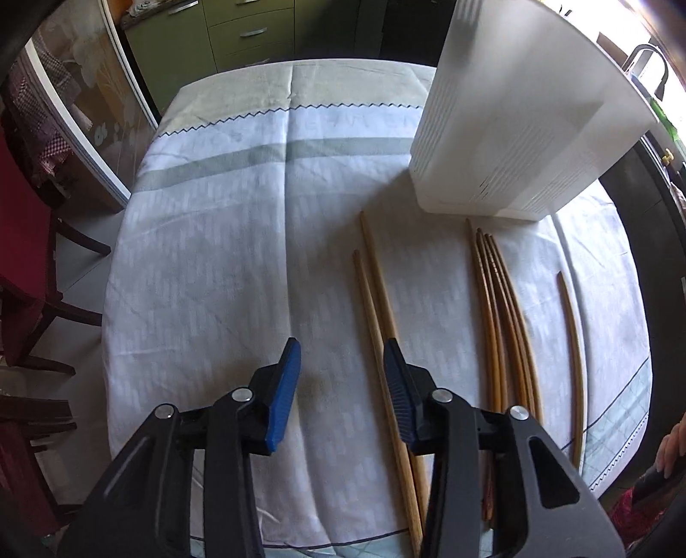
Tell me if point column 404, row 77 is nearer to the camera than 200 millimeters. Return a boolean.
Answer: false
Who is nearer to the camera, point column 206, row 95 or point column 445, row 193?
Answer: point column 445, row 193
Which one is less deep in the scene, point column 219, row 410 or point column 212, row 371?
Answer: point column 219, row 410
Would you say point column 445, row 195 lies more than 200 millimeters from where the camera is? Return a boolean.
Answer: false
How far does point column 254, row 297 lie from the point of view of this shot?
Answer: 152 millimeters
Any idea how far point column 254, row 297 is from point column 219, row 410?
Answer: 91 millimeters
